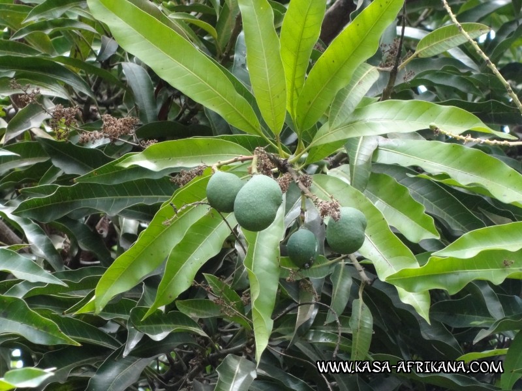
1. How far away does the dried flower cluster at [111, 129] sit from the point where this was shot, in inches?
Its depth is about 48.6 inches.
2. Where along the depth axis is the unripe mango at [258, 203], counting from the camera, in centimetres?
It's 97.2 centimetres away.
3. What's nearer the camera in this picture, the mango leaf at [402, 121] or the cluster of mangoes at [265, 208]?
It looks like the cluster of mangoes is nearer.
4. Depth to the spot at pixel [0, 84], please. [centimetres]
That's 152.7 centimetres.
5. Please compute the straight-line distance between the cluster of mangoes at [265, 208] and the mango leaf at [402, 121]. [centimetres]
Close to 29.3 centimetres.
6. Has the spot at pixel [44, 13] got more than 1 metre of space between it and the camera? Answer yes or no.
yes
